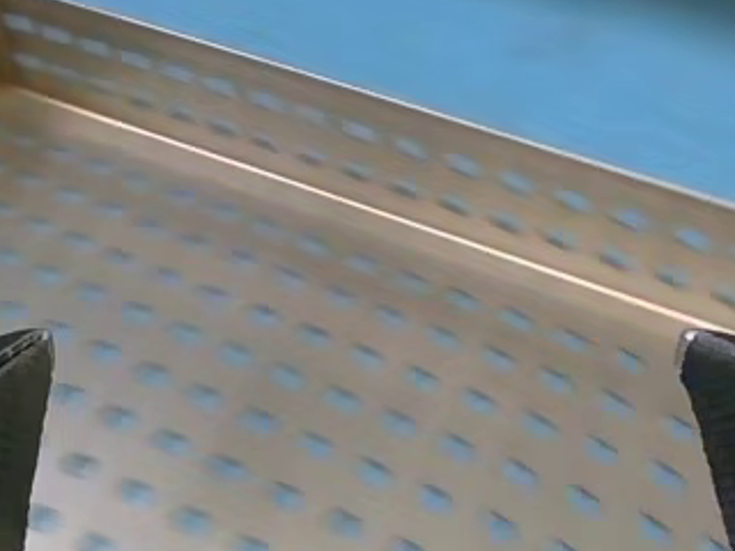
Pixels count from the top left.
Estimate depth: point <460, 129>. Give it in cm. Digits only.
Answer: 25.1
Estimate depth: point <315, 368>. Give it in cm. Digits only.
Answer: 23.0
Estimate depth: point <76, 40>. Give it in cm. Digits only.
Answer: 28.0
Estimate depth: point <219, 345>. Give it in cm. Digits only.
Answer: 23.3
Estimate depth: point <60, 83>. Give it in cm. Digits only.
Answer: 29.3
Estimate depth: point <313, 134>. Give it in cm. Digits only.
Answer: 26.9
